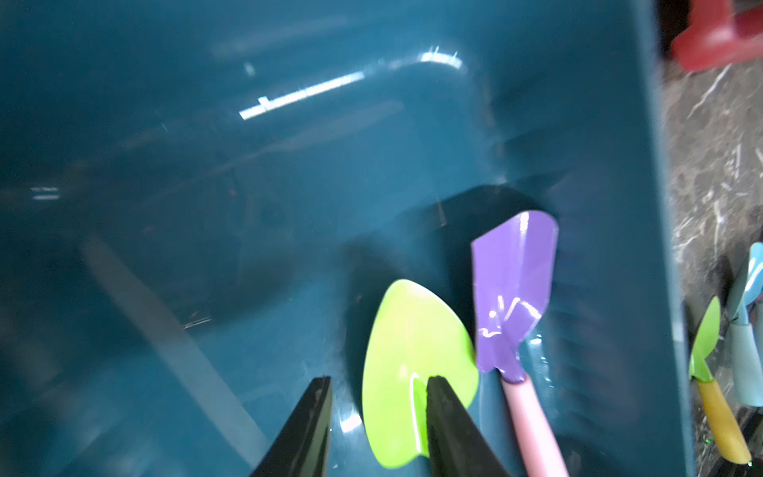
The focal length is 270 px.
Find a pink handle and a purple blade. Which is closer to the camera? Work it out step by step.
Pink handle: at (541, 456), depth ≈ 17.2 cm
Purple blade: at (512, 254), depth ≈ 14.9 cm
Compare the depths: 14.9 < 17.2
Answer: purple blade
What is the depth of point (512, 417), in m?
0.178
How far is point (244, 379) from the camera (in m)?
0.117
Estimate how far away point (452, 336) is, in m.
0.139
